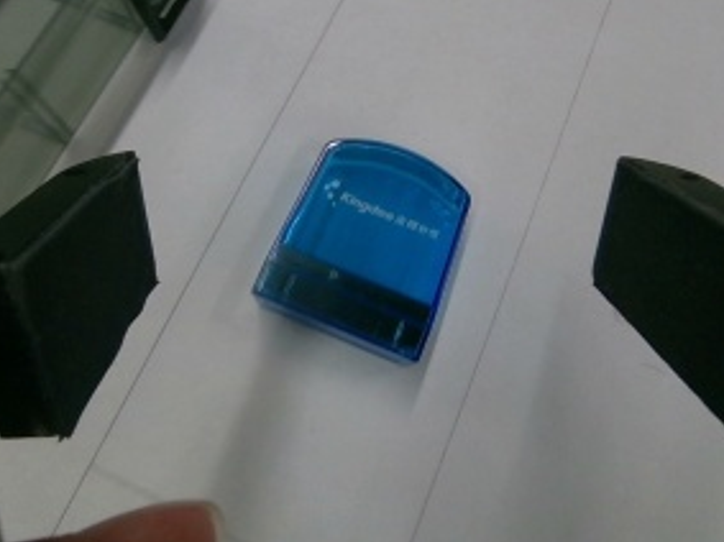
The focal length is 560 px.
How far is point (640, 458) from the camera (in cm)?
16.5
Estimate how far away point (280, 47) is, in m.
0.201
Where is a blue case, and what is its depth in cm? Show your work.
Pixel: (367, 249)
Opposite edges: (333, 331), (409, 152)
Span in pixels = √((409 − 333)² + (331 − 152)²) = 194 px
Physical span ≈ 5.9 cm
Distance from the camera = focal length × physical span / span in pixels = 560 × 5.9 / 194 = 17.0 cm
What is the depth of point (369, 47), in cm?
20.3
